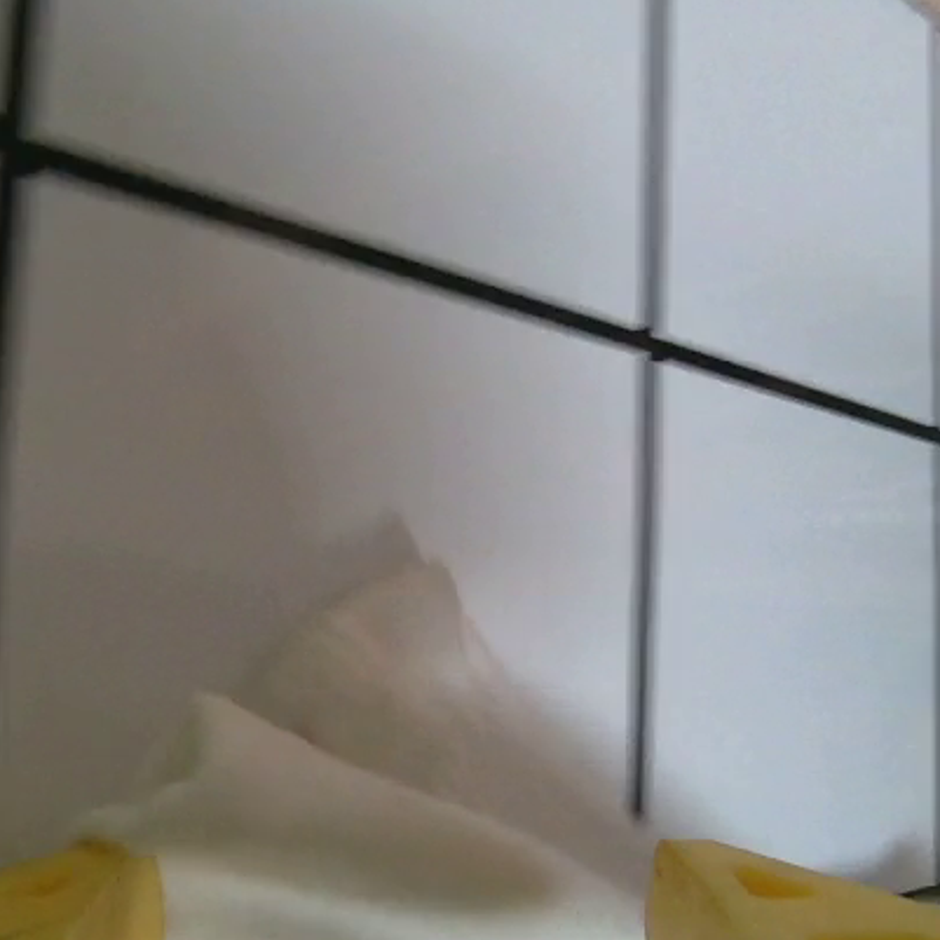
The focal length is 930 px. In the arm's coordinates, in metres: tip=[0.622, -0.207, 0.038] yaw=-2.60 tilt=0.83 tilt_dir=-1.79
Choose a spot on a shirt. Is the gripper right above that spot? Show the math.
Shirt: at (345, 751)
Where the gripper would land: (306, 850)
Error right in the picture ~ 0.006 m
Error up in the picture ~ 0.010 m
Picture right, in the arm's axes = (cos(yaw), sin(yaw)) = (cos(-2.60), sin(-2.60)) = (-0.857, -0.516)
Picture up, in the arm's axes = (-sin(yaw), cos(yaw)) = (0.516, -0.857)
Move = error right * picture right + error up * picture up = 0.006 * (-0.857, -0.516) + 0.010 * (0.516, -0.857) = (0.000, -0.012) m
Goal = tip + move = (0.622, -0.207) + (0.000, -0.012) = (0.622, -0.219) m
Distance to move = sqrt(0.000**2 + (-0.012)**2) = 0.012 m
Lined up (within 0.02 m)? 0.012 < 0.02, so yes
